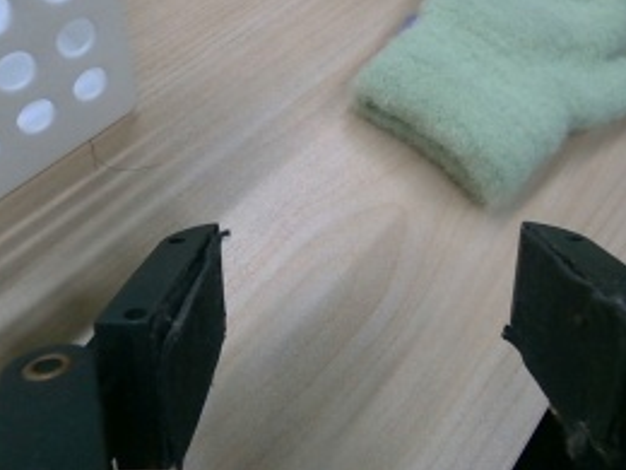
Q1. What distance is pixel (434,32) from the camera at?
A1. Estimated at 15.7cm.

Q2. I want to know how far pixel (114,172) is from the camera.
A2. Depth: 14.5cm.

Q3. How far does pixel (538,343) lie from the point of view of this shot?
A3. Approximately 8.8cm.

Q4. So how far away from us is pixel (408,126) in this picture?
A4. Looks like 15.6cm.

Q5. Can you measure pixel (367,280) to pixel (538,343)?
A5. Roughly 5.8cm.

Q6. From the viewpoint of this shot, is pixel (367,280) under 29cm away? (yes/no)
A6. Yes

